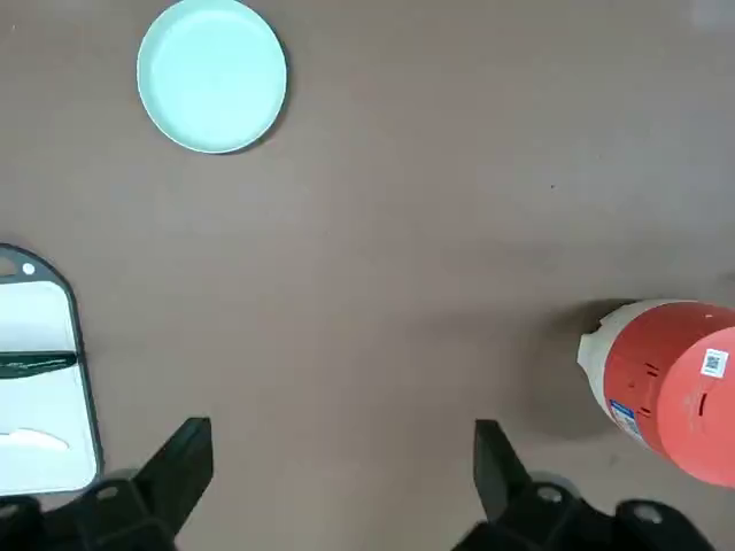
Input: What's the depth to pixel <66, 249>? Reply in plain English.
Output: In this image, the depth of pixel <66, 249> is roughly 597 millimetres.
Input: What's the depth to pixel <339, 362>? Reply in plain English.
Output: In this image, the depth of pixel <339, 362> is roughly 612 millimetres.
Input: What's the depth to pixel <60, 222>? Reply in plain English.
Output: In this image, the depth of pixel <60, 222> is roughly 592 millimetres.
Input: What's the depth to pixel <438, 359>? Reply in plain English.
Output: In this image, the depth of pixel <438, 359> is roughly 610 millimetres.
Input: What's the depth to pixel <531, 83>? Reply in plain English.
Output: In this image, the depth of pixel <531, 83> is roughly 562 millimetres.
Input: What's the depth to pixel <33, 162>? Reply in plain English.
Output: In this image, the depth of pixel <33, 162> is roughly 583 millimetres.
